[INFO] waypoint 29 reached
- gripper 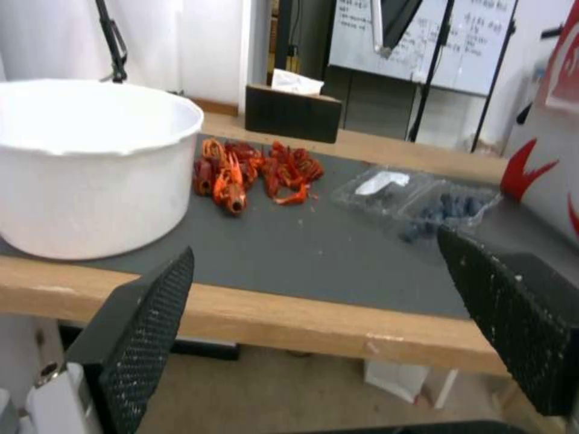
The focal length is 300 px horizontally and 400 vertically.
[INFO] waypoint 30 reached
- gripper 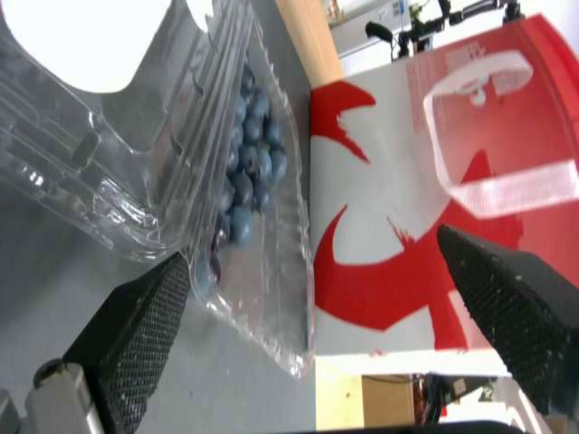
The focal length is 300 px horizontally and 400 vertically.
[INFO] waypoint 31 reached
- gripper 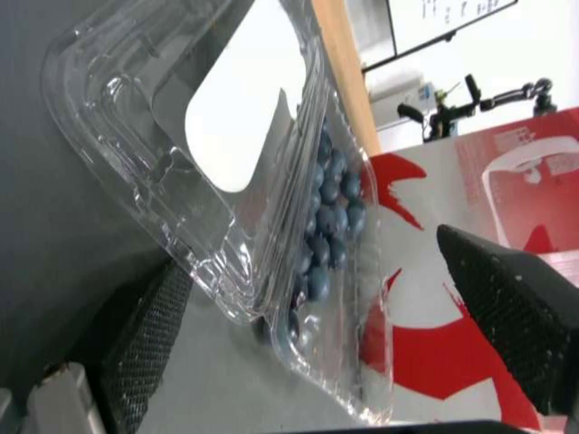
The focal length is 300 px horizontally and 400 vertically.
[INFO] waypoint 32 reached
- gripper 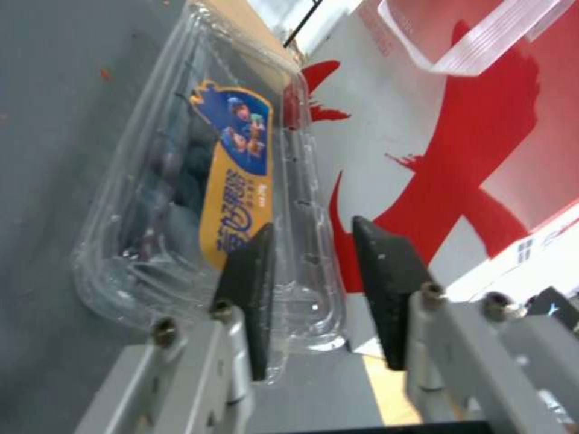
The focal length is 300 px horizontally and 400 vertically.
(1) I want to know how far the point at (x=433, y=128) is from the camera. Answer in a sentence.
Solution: The point at (x=433, y=128) appears at a camera distance of 25.1 centimeters.
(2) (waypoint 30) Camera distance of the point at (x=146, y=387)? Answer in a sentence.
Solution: The z-distance from the camera to the point at (x=146, y=387) is 8.4 centimeters.
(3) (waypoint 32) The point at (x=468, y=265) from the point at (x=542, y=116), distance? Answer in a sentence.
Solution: The 3D distance between the point at (x=468, y=265) and the point at (x=542, y=116) comes to 9.5 centimeters.
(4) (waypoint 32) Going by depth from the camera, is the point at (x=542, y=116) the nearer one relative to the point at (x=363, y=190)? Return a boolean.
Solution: true
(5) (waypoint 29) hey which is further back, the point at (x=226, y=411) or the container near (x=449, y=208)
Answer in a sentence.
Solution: Comparing the container near (x=449, y=208) and the point at (x=226, y=411), the more distant object is the point at (x=226, y=411).
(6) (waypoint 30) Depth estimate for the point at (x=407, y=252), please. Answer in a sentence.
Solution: The distance from the camera to the point at (x=407, y=252) comes out to 30.0 centimeters.
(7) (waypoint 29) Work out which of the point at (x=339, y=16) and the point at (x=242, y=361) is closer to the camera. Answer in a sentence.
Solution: Of the point at (x=339, y=16) and the point at (x=242, y=361), the shallower in depth is the point at (x=242, y=361).
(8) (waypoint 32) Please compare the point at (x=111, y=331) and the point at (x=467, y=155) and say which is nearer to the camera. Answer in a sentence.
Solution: Of the point at (x=111, y=331) and the point at (x=467, y=155), the camera is closer to the point at (x=111, y=331).
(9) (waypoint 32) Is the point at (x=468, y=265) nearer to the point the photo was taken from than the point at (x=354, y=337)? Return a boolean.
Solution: true
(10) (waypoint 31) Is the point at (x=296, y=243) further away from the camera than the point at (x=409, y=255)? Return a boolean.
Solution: false
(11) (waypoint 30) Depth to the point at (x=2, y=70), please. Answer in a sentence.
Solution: The distance from the camera to the point at (x=2, y=70) comes out to 10.2 centimeters.
